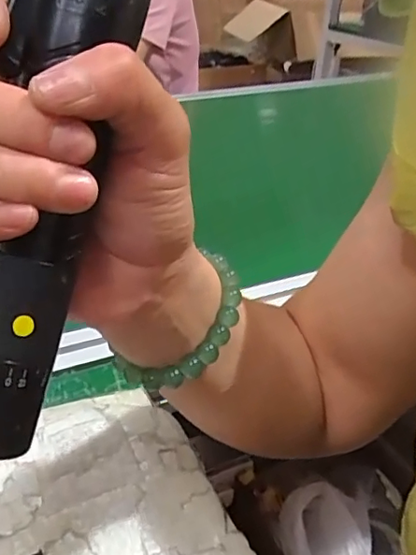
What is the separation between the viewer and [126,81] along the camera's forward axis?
0.154 metres

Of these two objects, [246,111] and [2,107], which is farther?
[246,111]

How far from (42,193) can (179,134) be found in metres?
0.051

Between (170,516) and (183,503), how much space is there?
0.038 ft

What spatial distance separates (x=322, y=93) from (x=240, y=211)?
17.1 centimetres

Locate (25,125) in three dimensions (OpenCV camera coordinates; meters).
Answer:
(-0.051, -0.043, 0.150)

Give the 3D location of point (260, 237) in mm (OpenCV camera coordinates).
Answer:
(68, -54, 742)

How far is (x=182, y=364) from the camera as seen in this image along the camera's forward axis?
0.245 m

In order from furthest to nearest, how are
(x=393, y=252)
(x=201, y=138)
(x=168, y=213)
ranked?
(x=201, y=138)
(x=393, y=252)
(x=168, y=213)

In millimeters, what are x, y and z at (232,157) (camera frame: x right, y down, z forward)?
(29, -144, 665)

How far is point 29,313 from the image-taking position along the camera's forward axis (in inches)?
6.48

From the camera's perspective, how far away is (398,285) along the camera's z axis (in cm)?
26.5

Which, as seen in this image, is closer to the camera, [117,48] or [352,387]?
[117,48]

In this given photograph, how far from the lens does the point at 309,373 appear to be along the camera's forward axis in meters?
0.319

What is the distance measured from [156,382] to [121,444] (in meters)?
0.114

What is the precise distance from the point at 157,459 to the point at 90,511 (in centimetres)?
5.1

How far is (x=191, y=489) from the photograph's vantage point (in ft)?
1.054

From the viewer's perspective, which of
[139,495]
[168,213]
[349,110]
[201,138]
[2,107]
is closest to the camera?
[2,107]

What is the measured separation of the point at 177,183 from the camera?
0.607 ft

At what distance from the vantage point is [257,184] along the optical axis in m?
0.704

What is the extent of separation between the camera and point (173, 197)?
0.186 meters

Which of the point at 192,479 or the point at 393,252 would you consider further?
the point at 192,479

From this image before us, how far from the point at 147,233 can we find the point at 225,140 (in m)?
0.479
